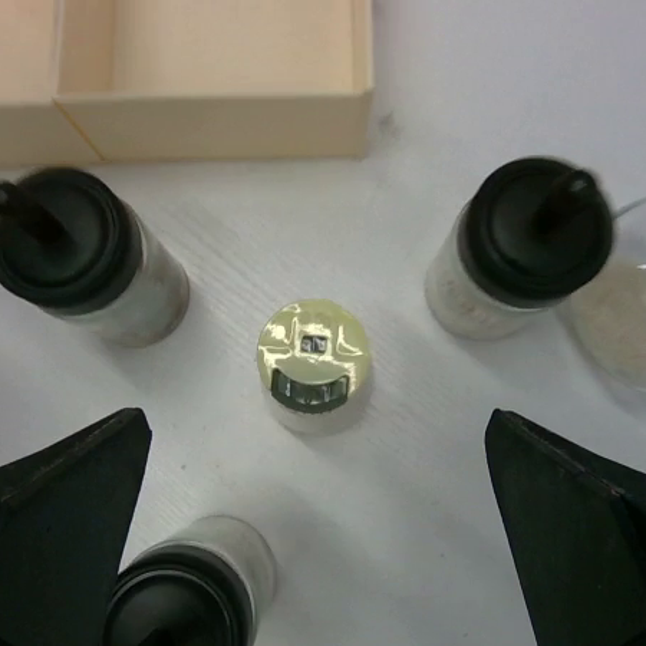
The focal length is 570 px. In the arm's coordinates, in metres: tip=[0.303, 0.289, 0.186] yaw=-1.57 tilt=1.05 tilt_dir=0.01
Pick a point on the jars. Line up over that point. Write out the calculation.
Jars: pixel (155, 309)
Spot straight below the gripper: (324, 438)
Error right in the image ≈ -0.088 m
Error up in the image ≈ 0.067 m
Image right, in the arm's axes = (cos(yaw), sin(yaw)) = (cos(-1.57), sin(-1.57)) = (0.001, -1.000)
Image up, in the arm's axes = (-sin(yaw), cos(yaw)) = (1.000, 0.001)
Move = error right * image right + error up * image up = -0.088 * (0.001, -1.000) + 0.067 * (1.000, 0.001) = (0.067, 0.088) m
Goal = tip + move = (0.303, 0.289) + (0.067, 0.088) = (0.370, 0.377) m
Length of the move = sqrt(0.067^2 + 0.088^2) = 0.111 m
Already lined up (within 0.02 m)? 0.111 >= 0.02, so no
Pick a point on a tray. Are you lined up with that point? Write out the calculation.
Tray: pixel (217, 129)
Spot straight below the gripper: (324, 438)
Error right in the image ≈ -0.059 m
Error up in the image ≈ 0.174 m
Image right, in the arm's axes = (cos(yaw), sin(yaw)) = (cos(-1.57), sin(-1.57)) = (0.001, -1.000)
Image up, in the arm's axes = (-sin(yaw), cos(yaw)) = (1.000, 0.001)
Move = error right * image right + error up * image up = -0.059 * (0.001, -1.000) + 0.174 * (1.000, 0.001) = (0.174, 0.059) m
Goal = tip + move = (0.303, 0.289) + (0.174, 0.059) = (0.477, 0.348) m
Length of the move = sqrt(0.174^2 + 0.059^2) = 0.184 m
Lined up (within 0.02 m)? 0.184 >= 0.02, so no
